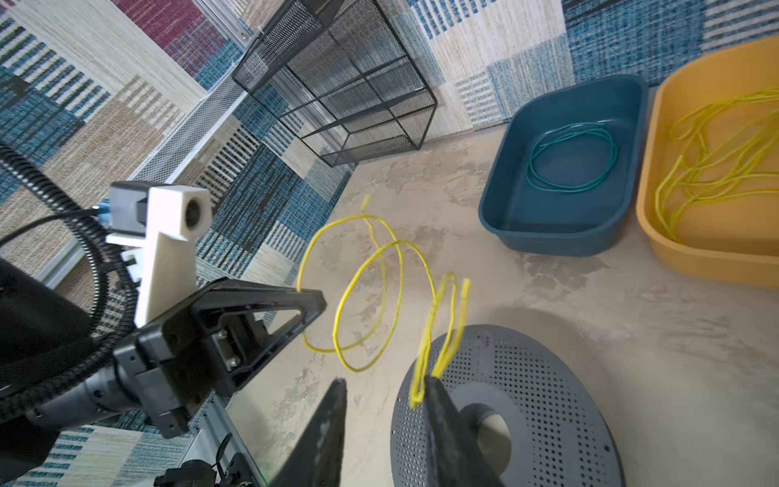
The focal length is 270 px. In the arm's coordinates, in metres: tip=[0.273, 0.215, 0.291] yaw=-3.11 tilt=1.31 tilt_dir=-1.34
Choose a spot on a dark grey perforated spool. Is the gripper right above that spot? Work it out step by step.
Dark grey perforated spool: at (564, 452)
Spot straight below the gripper: (539, 468)
Gap right in the image ≈ 0.021 m
Gap up in the image ≈ 0.007 m
Image right, in the arm's axes = (cos(yaw), sin(yaw)) = (cos(-3.11), sin(-3.11)) = (-1.000, -0.032)
Image up, in the arm's axes = (-sin(yaw), cos(yaw)) = (0.032, -1.000)
Move = gap right · image right + gap up · image up = 0.021 · (-1.000, -0.032) + 0.007 · (0.032, -1.000) = (-0.021, -0.008) m
New position = tip + move = (0.273, 0.215) + (-0.021, -0.008) = (0.252, 0.207) m
Length of the move = √((-0.021)² + (-0.008)²) = 0.022 m
Lined up (within 0.02 m)? 0.022 ≥ 0.02, so no
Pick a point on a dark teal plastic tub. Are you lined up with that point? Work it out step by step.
Dark teal plastic tub: at (542, 222)
Spot straight below the gripper: (539, 468)
Gap right in the image ≈ 0.091 m
Gap up in the image ≈ 0.260 m
Image right, in the arm's axes = (cos(yaw), sin(yaw)) = (cos(-3.11), sin(-3.11)) = (-1.000, -0.032)
Image up, in the arm's axes = (-sin(yaw), cos(yaw)) = (0.032, -1.000)
Move = gap right · image right + gap up · image up = 0.091 · (-1.000, -0.032) + 0.260 · (0.032, -1.000) = (-0.083, -0.263) m
New position = tip + move = (0.273, 0.215) + (-0.083, -0.263) = (0.190, -0.048) m
Length of the move = √((-0.083)² + (-0.263)²) = 0.276 m
Lined up (within 0.02 m)? 0.276 ≥ 0.02, so no
